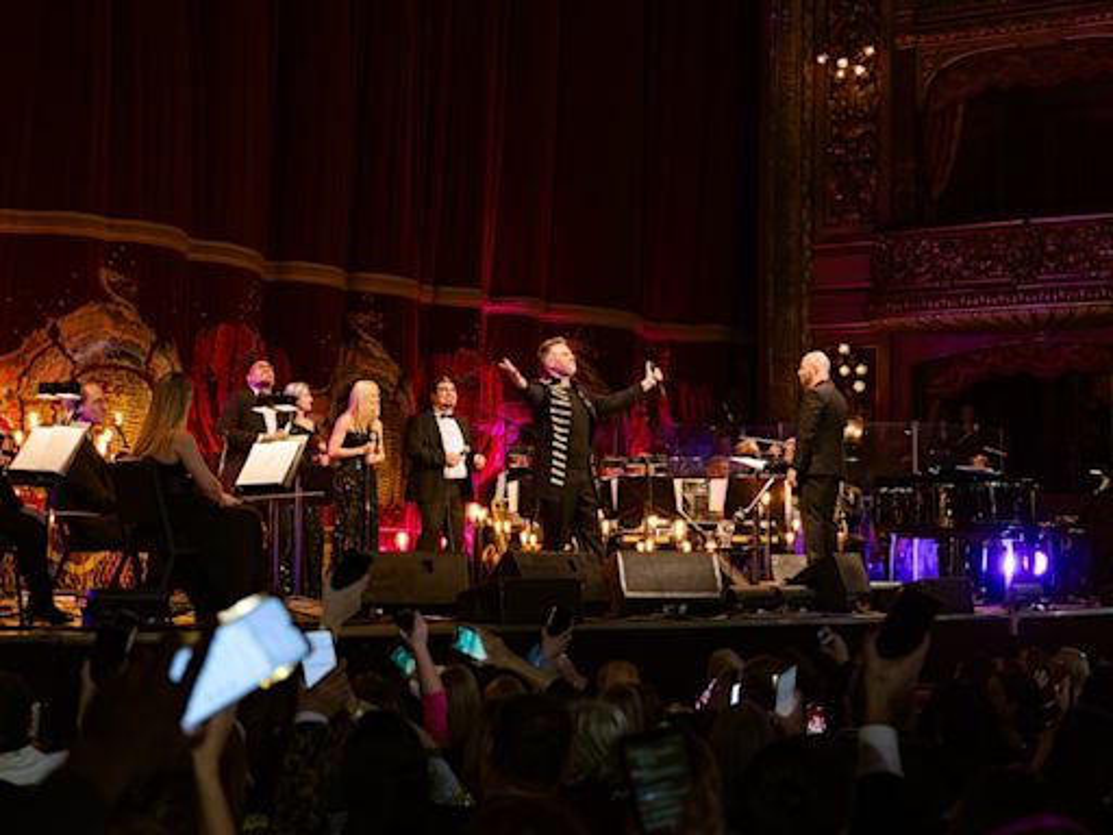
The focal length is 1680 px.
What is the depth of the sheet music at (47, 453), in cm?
780.1
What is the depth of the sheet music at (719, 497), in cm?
1310.9
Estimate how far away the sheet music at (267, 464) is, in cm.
899.2
